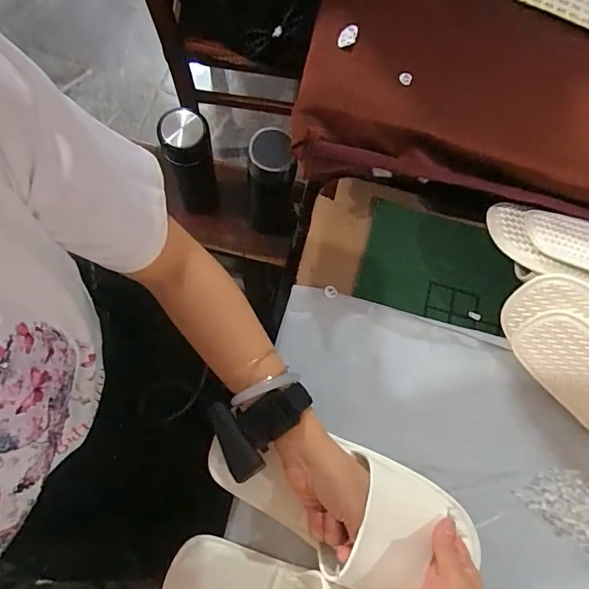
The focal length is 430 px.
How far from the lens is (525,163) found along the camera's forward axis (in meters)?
0.42

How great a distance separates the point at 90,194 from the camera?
265 millimetres

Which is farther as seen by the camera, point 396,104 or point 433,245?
point 433,245

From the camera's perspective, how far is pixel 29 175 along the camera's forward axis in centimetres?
22.7

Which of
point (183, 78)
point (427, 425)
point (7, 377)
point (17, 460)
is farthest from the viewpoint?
point (183, 78)

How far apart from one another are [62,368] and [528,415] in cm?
44.9

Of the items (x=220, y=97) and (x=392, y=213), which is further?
(x=220, y=97)

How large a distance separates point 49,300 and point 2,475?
10.9 centimetres

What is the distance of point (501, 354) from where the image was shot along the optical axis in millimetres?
469

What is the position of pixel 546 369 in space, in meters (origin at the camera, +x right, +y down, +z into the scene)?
(0.259, 0.077, 0.440)

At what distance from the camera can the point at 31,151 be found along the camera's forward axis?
225 mm

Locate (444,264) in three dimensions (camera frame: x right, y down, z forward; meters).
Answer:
(0.173, -0.035, 0.494)

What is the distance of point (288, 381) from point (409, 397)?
6.12 inches

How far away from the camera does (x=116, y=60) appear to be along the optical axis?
1.36 metres

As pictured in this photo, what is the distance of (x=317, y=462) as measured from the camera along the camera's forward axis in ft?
1.17

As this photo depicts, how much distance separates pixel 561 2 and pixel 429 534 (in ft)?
1.83

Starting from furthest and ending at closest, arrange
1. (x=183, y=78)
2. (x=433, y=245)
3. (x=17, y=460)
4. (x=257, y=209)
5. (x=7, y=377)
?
(x=183, y=78) > (x=257, y=209) > (x=433, y=245) > (x=17, y=460) > (x=7, y=377)

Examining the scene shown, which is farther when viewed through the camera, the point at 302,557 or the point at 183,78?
the point at 183,78

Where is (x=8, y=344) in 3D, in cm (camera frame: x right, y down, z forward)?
(-15.8, 2.7, 23.7)

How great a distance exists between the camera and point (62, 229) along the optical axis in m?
0.27

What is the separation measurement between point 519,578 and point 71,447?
44.7 centimetres

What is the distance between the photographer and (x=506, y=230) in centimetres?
44.7
